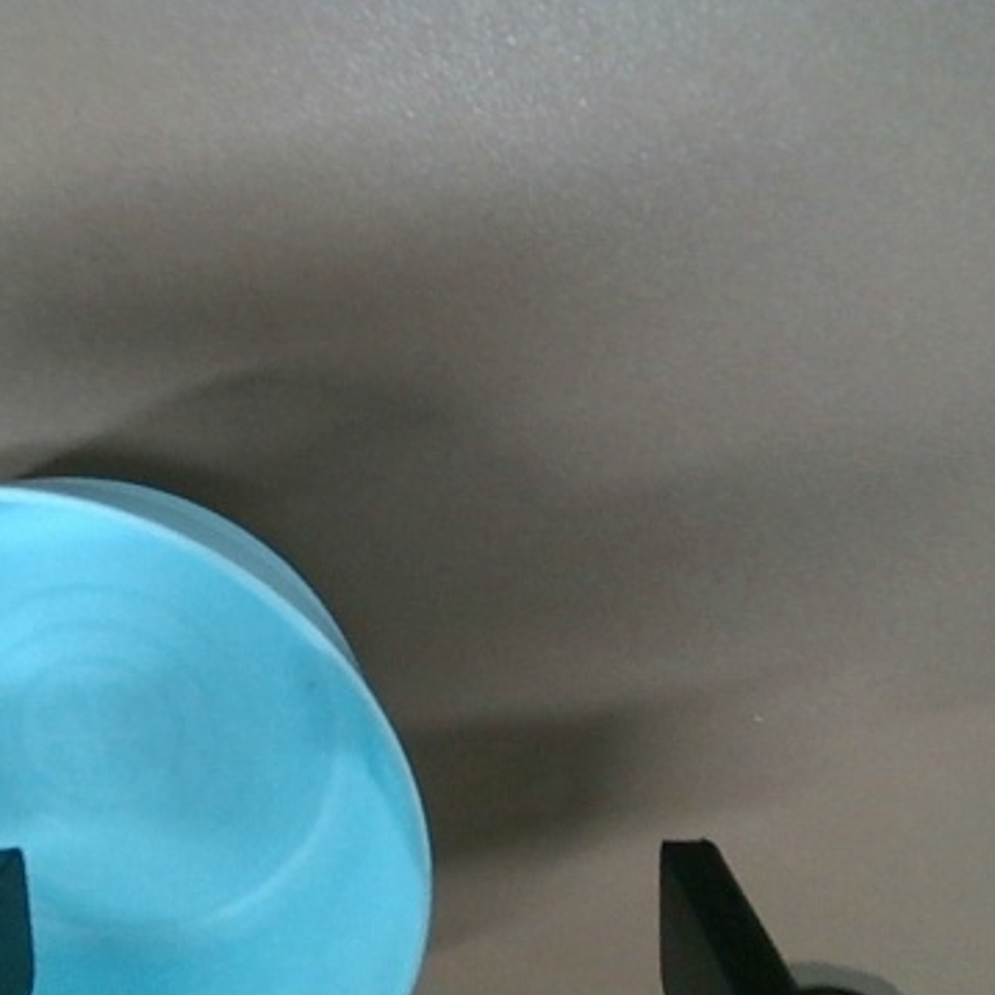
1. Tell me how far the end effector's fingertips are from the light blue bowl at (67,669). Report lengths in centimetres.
~6.5 cm
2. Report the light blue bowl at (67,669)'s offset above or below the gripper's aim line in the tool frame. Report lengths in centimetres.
up 2.2 cm
